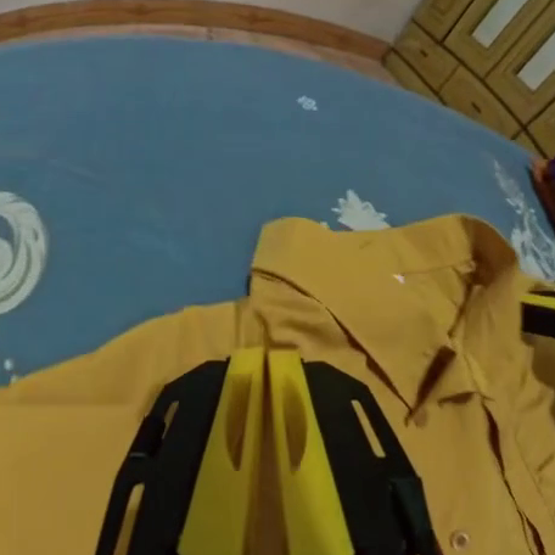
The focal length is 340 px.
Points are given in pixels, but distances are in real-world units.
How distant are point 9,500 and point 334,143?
0.482 m

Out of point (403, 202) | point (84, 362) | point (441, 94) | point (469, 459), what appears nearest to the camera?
point (84, 362)

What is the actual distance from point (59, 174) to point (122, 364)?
0.197 meters

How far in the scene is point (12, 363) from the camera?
0.193m

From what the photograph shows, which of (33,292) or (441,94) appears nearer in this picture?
(33,292)

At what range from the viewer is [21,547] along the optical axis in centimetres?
13.1

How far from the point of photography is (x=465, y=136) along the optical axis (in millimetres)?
630

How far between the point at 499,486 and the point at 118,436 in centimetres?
34.9

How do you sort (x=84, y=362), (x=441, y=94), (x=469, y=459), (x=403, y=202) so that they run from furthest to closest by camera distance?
(x=441, y=94) > (x=403, y=202) > (x=469, y=459) > (x=84, y=362)

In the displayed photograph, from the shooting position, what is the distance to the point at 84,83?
0.346m

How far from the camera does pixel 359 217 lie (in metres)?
0.373

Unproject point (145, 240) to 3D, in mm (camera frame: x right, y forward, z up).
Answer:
(-107, 271, 34)

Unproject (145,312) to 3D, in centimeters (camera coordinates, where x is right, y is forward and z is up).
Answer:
(-9.8, 24.3, -2.3)

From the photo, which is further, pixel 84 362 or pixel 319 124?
pixel 319 124

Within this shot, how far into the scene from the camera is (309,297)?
23.4 centimetres

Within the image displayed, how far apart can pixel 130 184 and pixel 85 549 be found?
29.3cm

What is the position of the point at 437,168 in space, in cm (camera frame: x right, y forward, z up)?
(24.7, 50.2, 18.1)

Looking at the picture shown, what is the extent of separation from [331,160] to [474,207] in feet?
0.853

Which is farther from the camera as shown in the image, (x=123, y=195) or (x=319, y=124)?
(x=319, y=124)

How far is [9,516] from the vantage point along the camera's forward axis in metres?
0.139

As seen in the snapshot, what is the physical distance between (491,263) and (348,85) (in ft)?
1.205

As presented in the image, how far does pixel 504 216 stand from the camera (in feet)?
1.746

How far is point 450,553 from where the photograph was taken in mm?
199
